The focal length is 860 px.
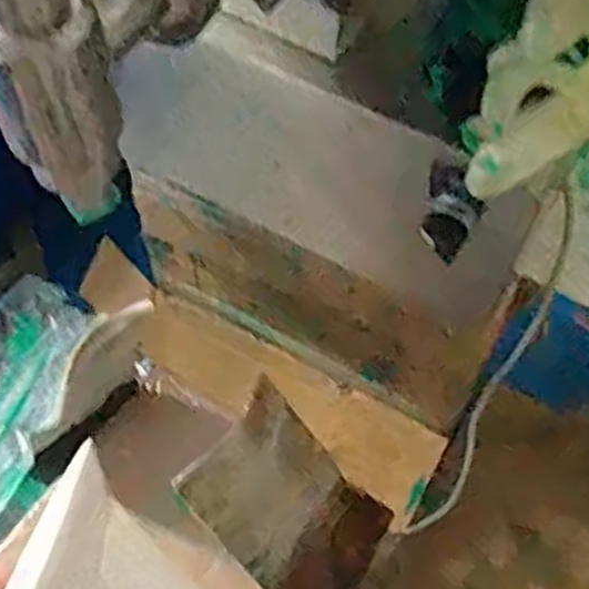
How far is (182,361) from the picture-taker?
1166 millimetres

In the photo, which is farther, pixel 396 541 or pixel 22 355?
pixel 396 541

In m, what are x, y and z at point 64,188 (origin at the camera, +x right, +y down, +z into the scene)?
(-0.090, -0.041, 0.345)

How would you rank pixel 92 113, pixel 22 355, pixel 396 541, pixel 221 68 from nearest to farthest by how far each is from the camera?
pixel 92 113 → pixel 221 68 → pixel 22 355 → pixel 396 541

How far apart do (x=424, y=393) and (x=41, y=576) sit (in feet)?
2.328

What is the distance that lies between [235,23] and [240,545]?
0.318m

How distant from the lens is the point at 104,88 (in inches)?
12.04

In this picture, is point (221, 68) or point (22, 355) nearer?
point (221, 68)

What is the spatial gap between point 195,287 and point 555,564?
0.632 m

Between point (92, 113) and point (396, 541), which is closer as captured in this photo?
point (92, 113)

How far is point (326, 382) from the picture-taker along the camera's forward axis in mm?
1112

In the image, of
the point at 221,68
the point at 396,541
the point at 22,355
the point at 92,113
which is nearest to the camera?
the point at 92,113

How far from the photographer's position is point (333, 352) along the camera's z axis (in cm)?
107.9

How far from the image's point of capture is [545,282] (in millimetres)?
591

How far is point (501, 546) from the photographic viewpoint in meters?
1.201

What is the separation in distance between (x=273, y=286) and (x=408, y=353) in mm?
192

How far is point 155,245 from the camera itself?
3.586 ft

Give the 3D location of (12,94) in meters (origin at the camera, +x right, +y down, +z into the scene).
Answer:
(-0.094, -0.066, 0.300)

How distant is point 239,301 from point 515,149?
71.9 cm

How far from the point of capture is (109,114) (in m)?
0.316

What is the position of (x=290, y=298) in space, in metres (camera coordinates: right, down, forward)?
(-0.005, 0.007, 1.024)

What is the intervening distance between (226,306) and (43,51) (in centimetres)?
83.9

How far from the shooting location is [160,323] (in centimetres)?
115.8
